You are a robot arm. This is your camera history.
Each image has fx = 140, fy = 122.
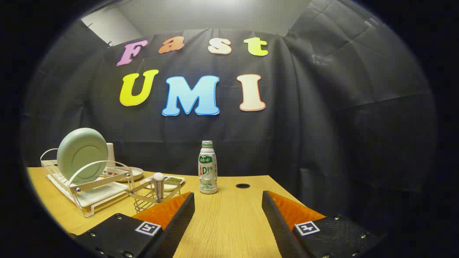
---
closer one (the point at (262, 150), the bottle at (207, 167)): The bottle at (207, 167)
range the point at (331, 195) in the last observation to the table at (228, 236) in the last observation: 57 cm
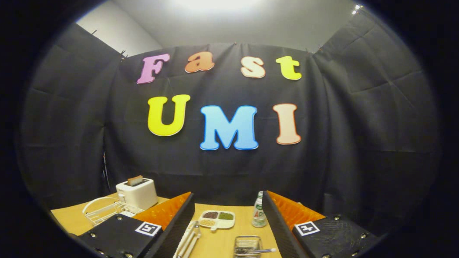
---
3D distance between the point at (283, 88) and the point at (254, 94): 24 cm
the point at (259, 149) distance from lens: 87 cm
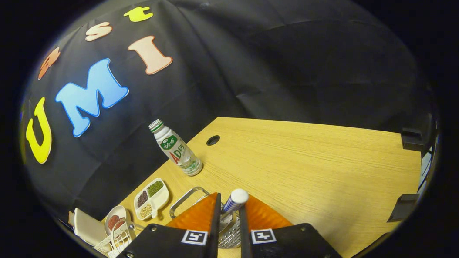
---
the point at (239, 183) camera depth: 28 cm
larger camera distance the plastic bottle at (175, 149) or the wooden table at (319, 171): The plastic bottle
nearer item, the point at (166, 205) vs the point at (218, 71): The point at (166, 205)
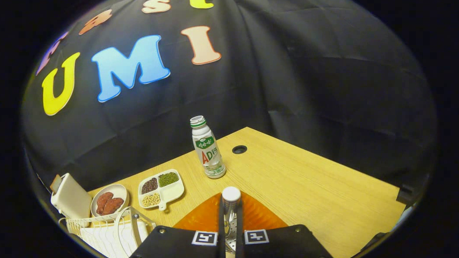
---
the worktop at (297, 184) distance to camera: 28 cm
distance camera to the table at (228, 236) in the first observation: 17 cm
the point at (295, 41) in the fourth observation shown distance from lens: 55 cm
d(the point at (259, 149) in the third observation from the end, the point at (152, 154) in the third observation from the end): 72 cm
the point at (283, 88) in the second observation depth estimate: 98 cm
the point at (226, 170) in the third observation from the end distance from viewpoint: 84 cm
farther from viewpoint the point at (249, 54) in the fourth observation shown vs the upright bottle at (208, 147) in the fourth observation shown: The point at (249, 54) in the fourth observation shown
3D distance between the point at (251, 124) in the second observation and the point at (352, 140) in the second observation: 67 cm
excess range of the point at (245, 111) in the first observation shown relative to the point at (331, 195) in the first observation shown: 43 cm
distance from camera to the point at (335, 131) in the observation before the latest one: 27 cm
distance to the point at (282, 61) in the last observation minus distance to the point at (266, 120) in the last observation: -24 cm
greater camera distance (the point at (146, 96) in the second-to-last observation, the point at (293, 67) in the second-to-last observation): The point at (146, 96) in the second-to-last observation
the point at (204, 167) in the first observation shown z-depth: 42 cm
